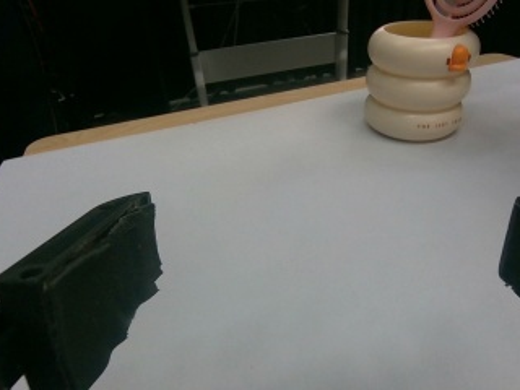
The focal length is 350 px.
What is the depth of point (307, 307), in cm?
20.1
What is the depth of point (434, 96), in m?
0.317
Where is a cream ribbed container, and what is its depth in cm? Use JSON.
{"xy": [418, 73], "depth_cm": 31.2}
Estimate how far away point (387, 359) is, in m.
0.175
